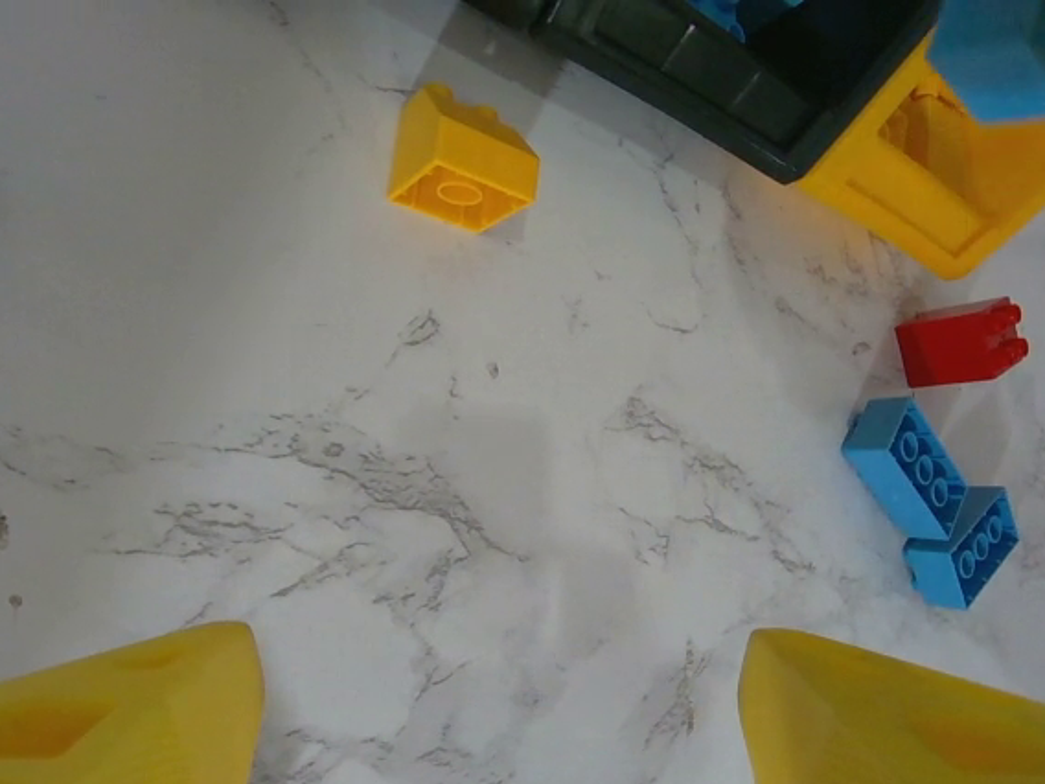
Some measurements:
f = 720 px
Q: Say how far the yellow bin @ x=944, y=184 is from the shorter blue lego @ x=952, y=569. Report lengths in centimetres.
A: Approximately 17.0 centimetres.
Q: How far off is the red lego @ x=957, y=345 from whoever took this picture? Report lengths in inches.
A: 12.9 inches or so.
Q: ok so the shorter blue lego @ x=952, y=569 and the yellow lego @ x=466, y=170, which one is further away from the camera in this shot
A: I'd go with the shorter blue lego.
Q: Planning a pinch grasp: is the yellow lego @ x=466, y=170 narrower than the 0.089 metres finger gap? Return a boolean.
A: true
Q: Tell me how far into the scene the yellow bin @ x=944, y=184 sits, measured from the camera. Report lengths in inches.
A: 12.1 inches.
